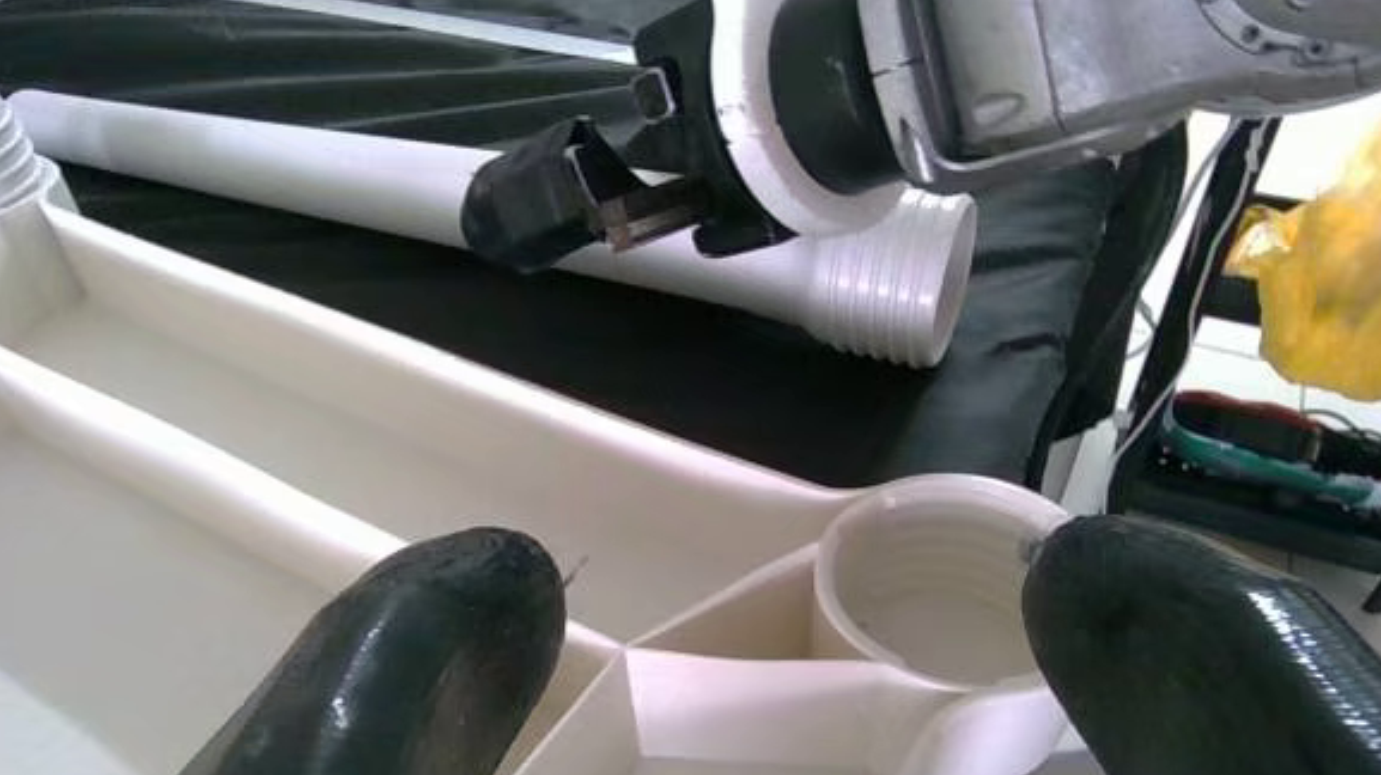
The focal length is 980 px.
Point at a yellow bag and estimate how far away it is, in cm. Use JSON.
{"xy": [1375, 252], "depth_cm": 76.8}
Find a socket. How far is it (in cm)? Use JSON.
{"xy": [944, 599], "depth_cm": 21.6}
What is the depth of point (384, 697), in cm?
6.6
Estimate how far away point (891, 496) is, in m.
0.211
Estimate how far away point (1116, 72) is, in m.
0.174
